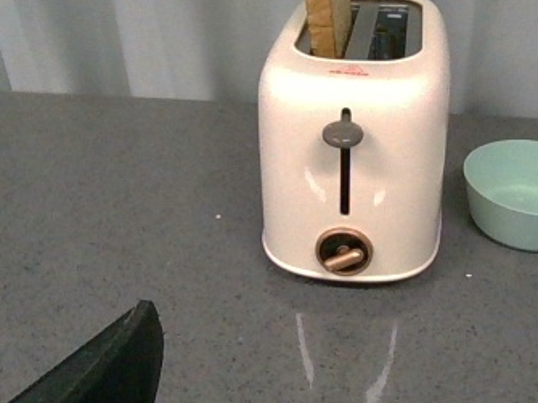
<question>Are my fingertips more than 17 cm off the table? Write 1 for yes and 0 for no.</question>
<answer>1</answer>
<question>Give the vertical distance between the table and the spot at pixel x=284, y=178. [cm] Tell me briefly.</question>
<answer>Its height is 9.5 cm.</answer>
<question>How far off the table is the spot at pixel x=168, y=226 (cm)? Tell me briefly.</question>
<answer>Its height is 0.0 cm.</answer>
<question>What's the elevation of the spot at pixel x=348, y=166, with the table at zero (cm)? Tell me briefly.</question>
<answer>It's 11.2 cm up.</answer>
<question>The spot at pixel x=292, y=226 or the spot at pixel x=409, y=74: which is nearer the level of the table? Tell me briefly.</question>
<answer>The spot at pixel x=292, y=226 is lower.</answer>
